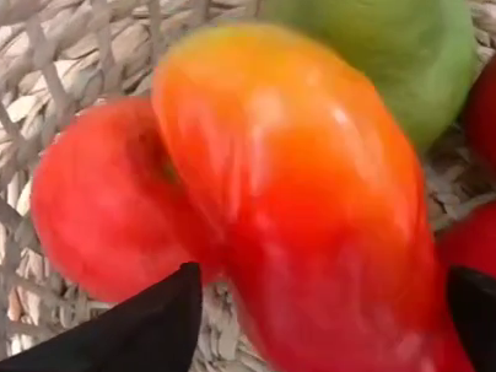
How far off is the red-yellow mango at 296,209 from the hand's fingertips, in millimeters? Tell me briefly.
It's 27 mm.
